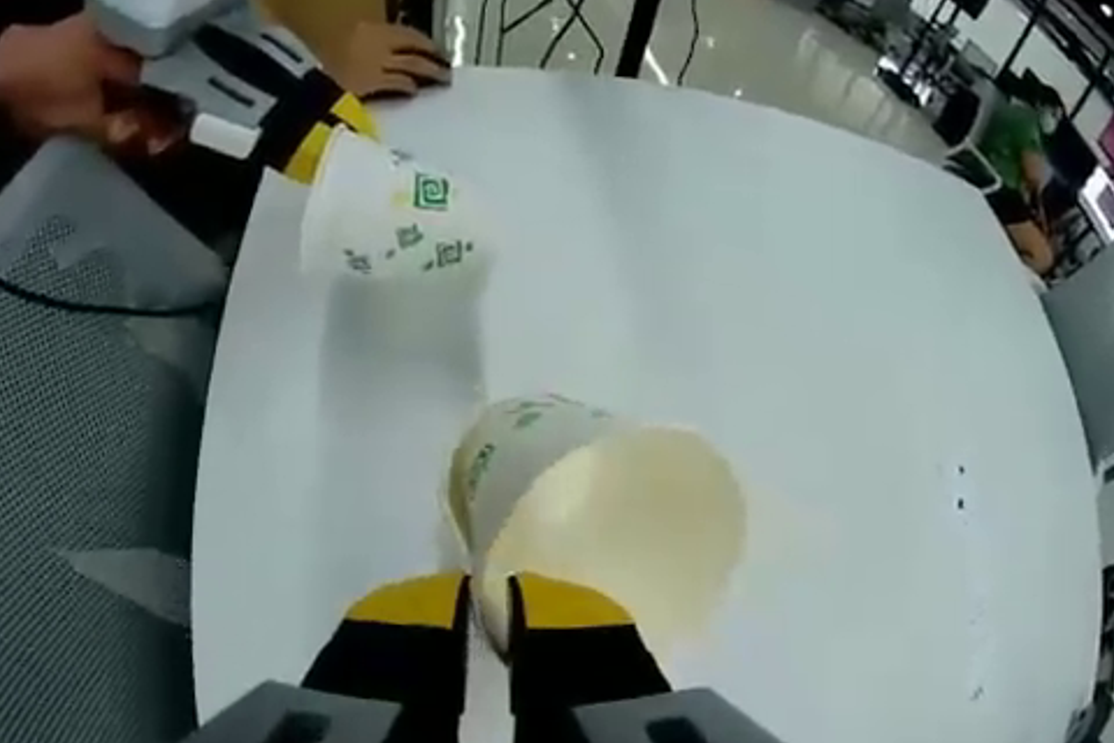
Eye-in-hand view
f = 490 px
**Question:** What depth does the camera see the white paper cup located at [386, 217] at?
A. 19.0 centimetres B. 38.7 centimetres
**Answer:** A

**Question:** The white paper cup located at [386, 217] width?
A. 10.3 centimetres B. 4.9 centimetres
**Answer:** B

